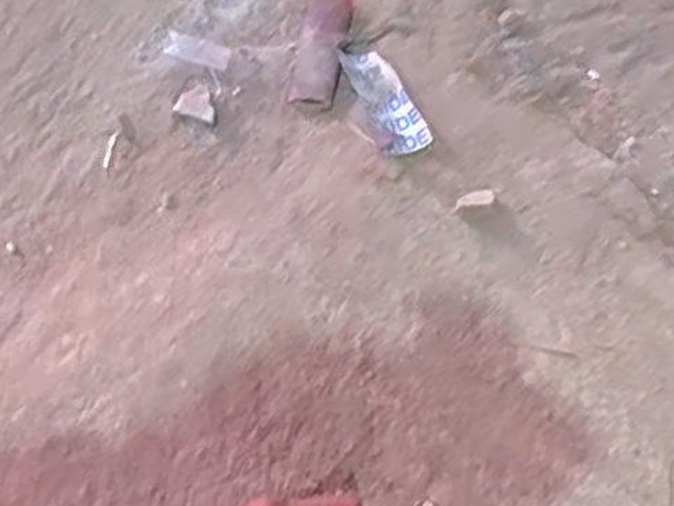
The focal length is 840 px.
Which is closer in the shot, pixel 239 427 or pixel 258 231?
pixel 239 427

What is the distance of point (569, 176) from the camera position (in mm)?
580

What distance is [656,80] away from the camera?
625mm

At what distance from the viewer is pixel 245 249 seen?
557 millimetres

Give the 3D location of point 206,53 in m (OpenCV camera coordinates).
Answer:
(-0.097, -0.148, 0.619)

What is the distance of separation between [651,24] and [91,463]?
509 millimetres

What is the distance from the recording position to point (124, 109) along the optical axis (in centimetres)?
60.1

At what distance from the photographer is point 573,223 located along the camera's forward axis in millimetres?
569

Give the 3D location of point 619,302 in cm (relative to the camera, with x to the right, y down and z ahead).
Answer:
(18.3, 3.2, 55.2)

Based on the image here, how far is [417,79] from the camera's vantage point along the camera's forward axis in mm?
605

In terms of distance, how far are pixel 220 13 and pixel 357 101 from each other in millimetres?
130

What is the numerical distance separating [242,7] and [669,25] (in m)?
0.324

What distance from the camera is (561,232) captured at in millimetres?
566

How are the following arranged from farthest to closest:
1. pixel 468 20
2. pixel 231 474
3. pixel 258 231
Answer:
pixel 468 20
pixel 258 231
pixel 231 474

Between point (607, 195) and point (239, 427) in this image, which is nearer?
point (239, 427)

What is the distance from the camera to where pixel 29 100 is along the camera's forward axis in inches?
23.70

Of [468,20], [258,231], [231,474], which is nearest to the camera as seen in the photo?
[231,474]

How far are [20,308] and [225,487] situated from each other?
0.587ft

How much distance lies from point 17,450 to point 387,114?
32.8 cm

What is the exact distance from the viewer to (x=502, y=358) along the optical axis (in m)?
0.538

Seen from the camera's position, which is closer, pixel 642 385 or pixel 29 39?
pixel 642 385

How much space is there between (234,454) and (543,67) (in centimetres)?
35.8

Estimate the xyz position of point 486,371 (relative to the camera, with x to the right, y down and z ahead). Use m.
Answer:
(0.095, 0.075, 0.536)
